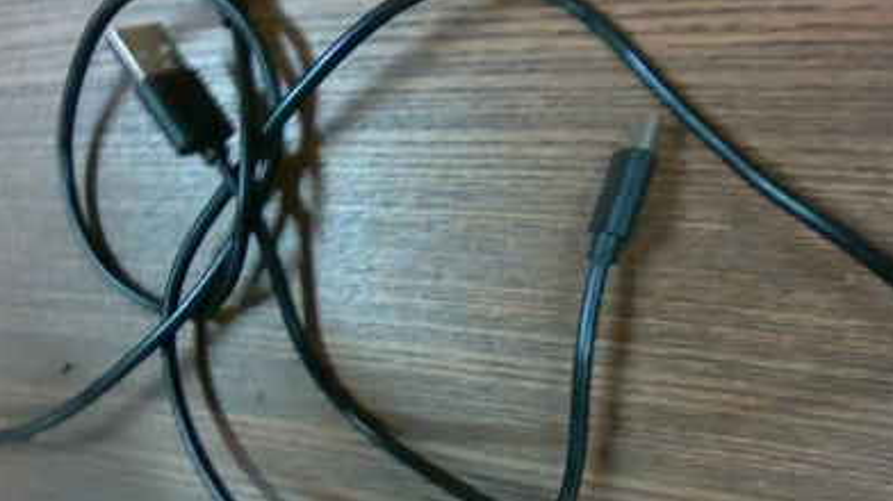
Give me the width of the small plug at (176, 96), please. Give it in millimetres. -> 13
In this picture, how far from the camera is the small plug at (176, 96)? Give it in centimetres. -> 16.1
